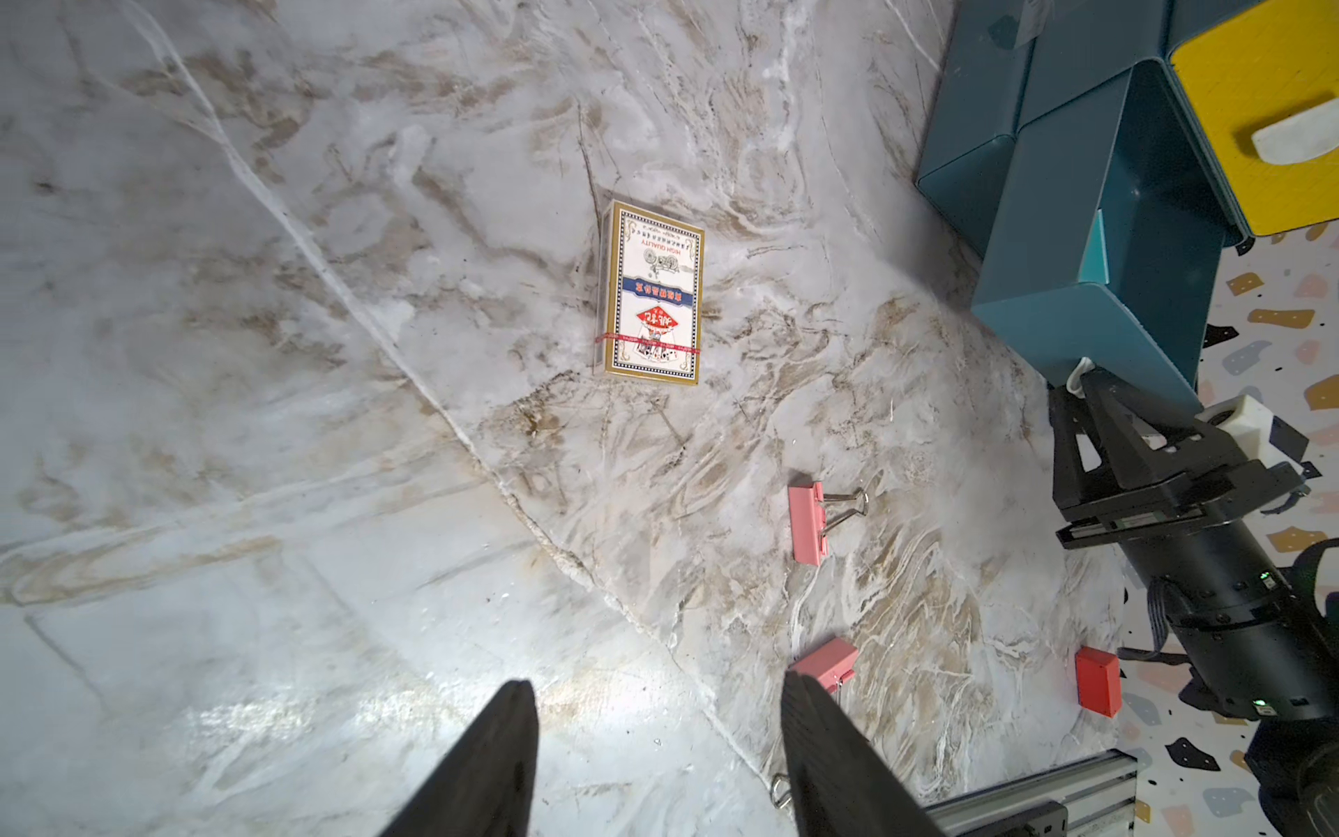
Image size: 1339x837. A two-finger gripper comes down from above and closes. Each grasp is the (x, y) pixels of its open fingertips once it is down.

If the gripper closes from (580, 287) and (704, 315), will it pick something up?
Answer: Yes

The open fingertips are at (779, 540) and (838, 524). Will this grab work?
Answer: Yes

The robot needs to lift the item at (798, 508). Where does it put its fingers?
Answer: [[800, 457], [807, 584]]

